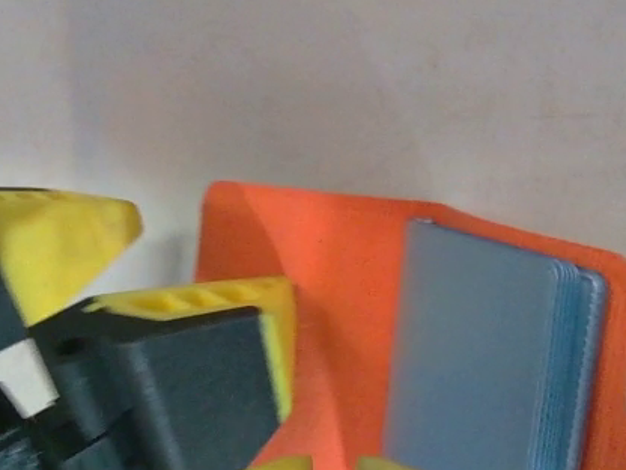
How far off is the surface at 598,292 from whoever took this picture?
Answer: 13.0 centimeters
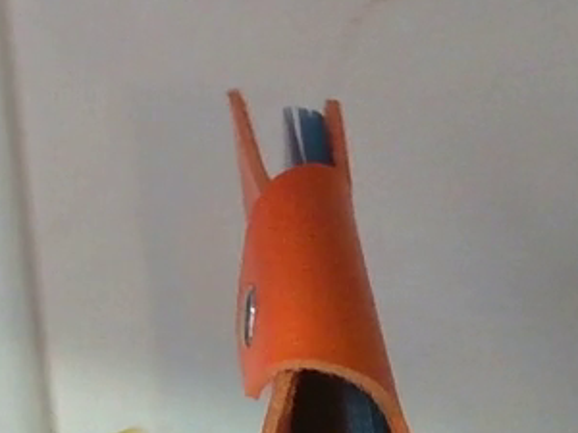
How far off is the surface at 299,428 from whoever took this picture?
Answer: 10.5 centimeters
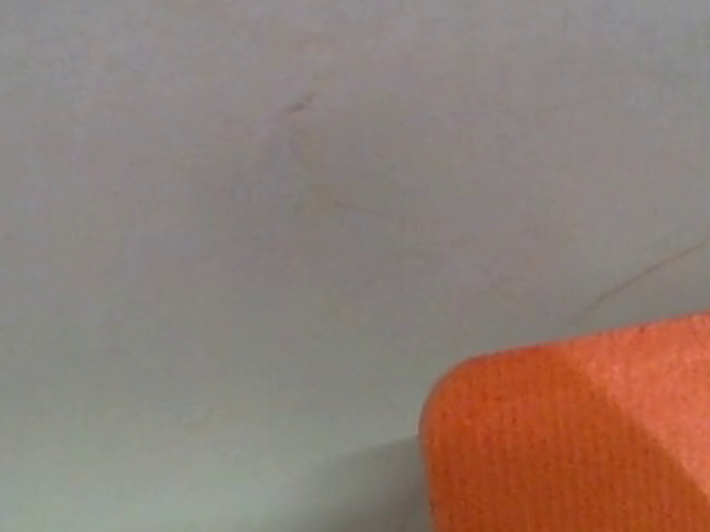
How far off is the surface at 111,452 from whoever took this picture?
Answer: 11.2 centimeters
